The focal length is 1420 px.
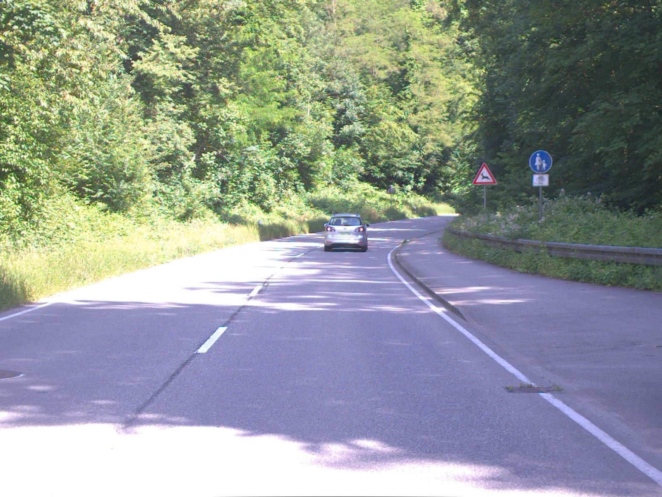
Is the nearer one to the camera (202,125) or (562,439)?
(562,439)

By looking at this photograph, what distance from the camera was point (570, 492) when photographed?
8283mm

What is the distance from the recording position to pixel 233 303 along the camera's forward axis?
2588 cm

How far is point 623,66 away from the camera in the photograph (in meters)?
48.3

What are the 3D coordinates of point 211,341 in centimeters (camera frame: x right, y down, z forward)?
(-153, 119, 1819)

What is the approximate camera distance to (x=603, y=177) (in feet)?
169

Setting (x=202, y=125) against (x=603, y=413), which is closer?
(x=603, y=413)

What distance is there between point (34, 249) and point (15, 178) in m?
3.13

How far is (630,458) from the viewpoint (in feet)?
31.1

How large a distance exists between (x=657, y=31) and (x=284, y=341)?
88.9 ft

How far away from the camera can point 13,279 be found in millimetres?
24072

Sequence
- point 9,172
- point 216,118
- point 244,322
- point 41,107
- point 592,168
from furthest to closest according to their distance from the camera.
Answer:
1. point 216,118
2. point 592,168
3. point 9,172
4. point 41,107
5. point 244,322

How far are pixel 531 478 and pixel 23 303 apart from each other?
1664 cm

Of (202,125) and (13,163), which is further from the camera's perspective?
(202,125)

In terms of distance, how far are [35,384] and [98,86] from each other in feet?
73.0

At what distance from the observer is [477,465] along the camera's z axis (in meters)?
9.12

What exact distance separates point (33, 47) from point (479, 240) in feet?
59.5

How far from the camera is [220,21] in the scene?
220 feet

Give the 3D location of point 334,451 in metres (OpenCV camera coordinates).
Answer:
(0.02, 1.36, 9.59)

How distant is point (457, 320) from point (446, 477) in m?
13.9

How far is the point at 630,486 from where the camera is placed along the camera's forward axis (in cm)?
848

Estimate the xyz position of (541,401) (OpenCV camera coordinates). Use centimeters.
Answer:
(187, 136, 1264)

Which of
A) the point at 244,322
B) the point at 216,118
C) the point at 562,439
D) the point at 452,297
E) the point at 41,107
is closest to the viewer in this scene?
the point at 562,439
